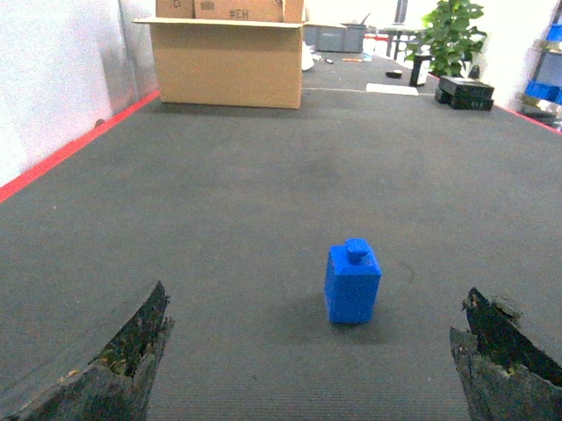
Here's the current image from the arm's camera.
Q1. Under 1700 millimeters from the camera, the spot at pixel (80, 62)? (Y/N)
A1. Y

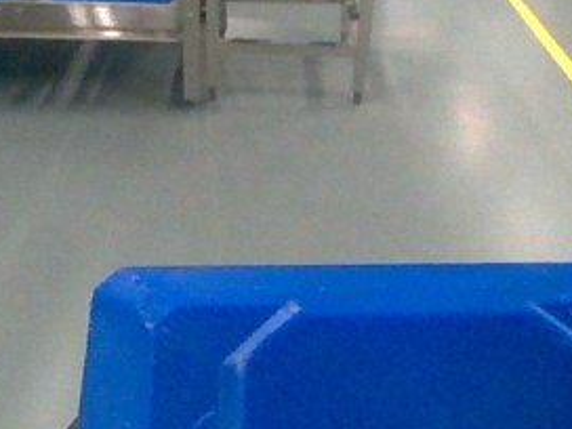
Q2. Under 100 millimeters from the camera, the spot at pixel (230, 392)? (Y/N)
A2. Y

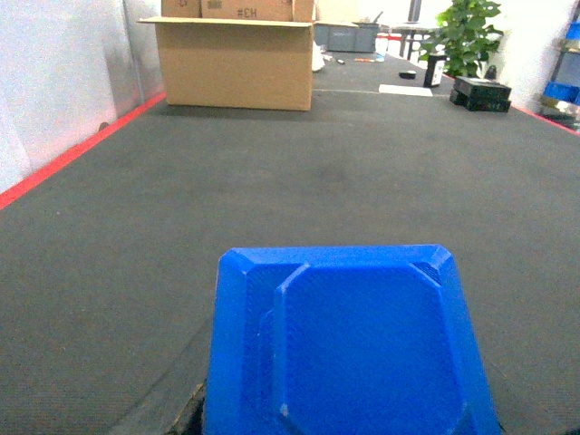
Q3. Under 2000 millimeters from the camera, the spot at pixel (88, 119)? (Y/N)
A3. Y

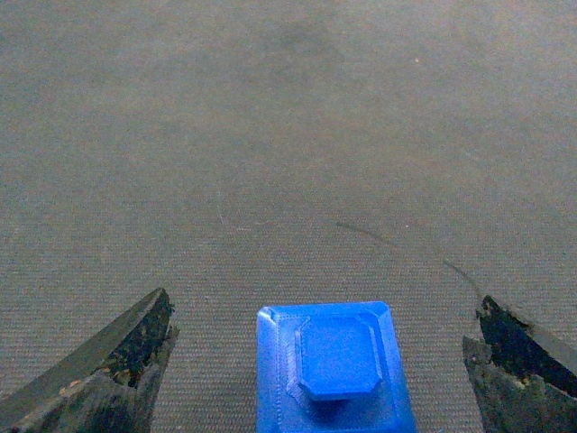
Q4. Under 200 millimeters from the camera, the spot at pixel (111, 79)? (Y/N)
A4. N

